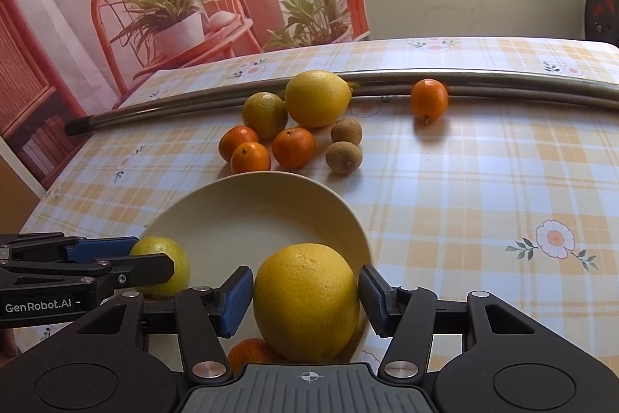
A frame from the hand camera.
**How about the orange at (295, 145), does it exceed 0.09 metres across? Yes or no?**
No

**For a two-finger grasp, how wide is the kiwi at (343, 157)? Roughly is fine.**
About 0.03 metres, judging by the image.

**Is the big lemon at (317, 97) small enough across to fit a 0.1 metres opening? Yes or no?**
Yes

**How far is the kiwi at (343, 157) away from the big lemon at (317, 97)? Roughly is fine.**
Just about 0.07 metres.

